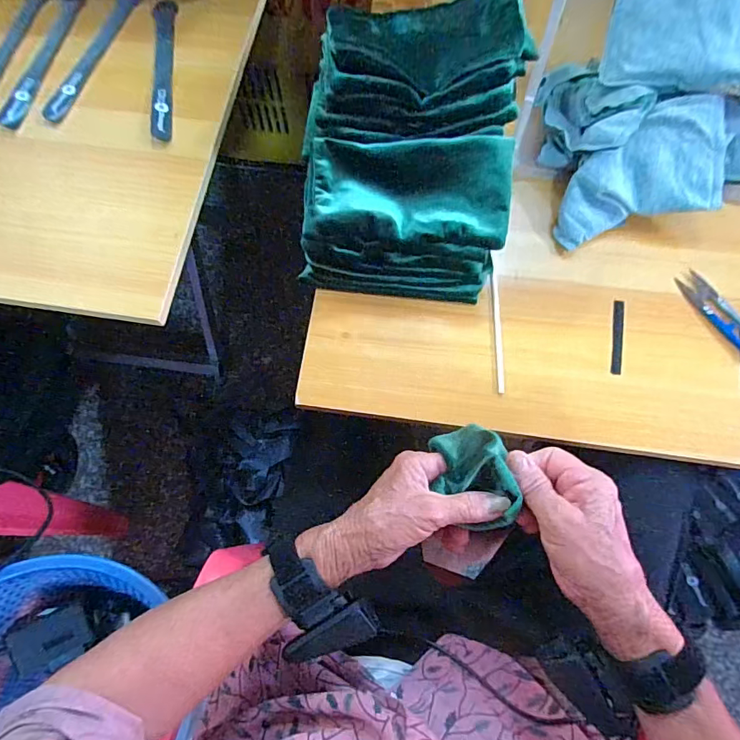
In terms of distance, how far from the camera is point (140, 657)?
287 millimetres

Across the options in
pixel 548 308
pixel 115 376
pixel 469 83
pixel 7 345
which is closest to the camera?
pixel 469 83

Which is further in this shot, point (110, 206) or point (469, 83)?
point (110, 206)

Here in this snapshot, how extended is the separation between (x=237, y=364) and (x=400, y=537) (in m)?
0.709

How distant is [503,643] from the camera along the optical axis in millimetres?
400

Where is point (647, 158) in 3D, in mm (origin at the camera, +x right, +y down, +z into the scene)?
(259, -194, 472)

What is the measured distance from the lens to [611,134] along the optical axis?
47.5cm

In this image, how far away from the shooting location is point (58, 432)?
857mm

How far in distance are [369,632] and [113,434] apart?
78.5cm

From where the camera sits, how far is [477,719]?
330 millimetres

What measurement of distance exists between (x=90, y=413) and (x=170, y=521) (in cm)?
27.7

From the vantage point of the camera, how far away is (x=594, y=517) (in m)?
0.309

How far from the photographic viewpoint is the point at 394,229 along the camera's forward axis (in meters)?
0.421

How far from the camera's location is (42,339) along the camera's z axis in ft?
2.863

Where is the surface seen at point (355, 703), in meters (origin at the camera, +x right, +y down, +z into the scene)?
(-0.010, 0.238, 0.304)

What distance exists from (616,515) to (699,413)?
0.584ft

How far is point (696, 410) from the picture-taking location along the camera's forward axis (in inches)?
16.70

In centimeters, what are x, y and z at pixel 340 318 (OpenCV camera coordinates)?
(-3.1, -4.7, 45.7)

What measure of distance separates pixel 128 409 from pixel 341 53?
78.2 cm

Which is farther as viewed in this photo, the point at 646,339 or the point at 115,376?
the point at 115,376

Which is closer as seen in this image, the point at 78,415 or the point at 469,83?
the point at 469,83

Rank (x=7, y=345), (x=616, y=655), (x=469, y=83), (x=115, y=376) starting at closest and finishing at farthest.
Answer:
(x=616, y=655)
(x=469, y=83)
(x=7, y=345)
(x=115, y=376)

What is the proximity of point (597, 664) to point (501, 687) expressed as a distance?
10.0 cm
